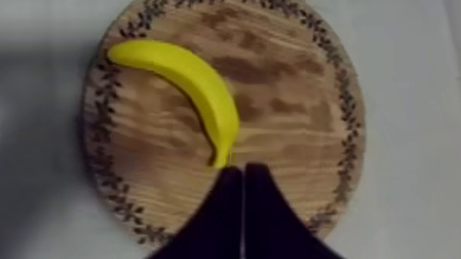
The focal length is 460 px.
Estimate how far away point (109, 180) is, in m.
0.367
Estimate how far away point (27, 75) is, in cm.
35.7
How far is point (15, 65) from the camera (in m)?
0.353
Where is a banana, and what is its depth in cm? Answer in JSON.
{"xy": [159, 57], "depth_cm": 38.2}
